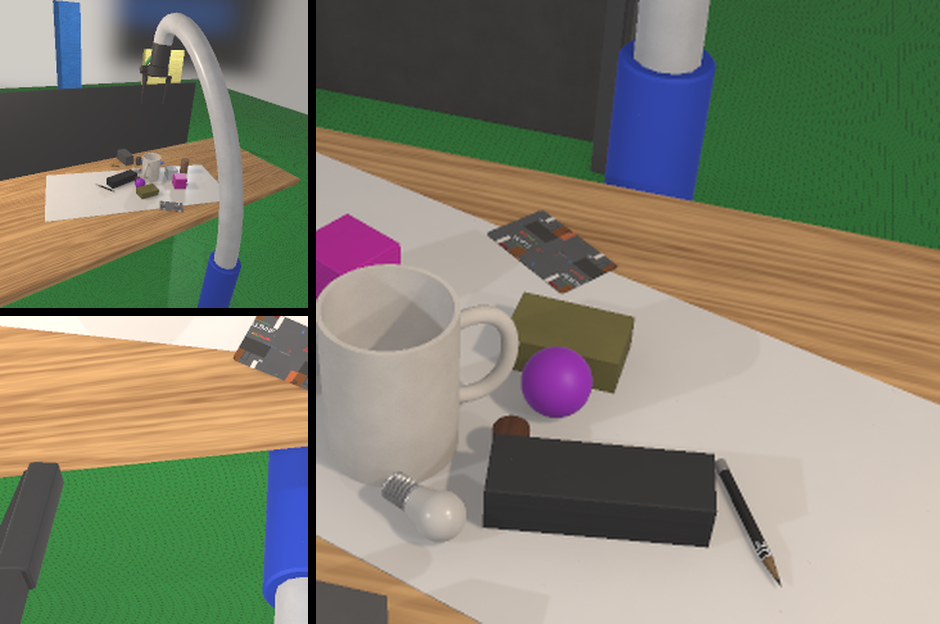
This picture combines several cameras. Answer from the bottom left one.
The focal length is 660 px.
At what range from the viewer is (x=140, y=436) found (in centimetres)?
59.3

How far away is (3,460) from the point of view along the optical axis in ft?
2.114

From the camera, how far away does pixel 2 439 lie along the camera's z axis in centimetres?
62.3

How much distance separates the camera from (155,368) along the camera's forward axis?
534mm

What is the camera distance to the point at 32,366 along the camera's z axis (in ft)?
1.816

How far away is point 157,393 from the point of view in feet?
1.815
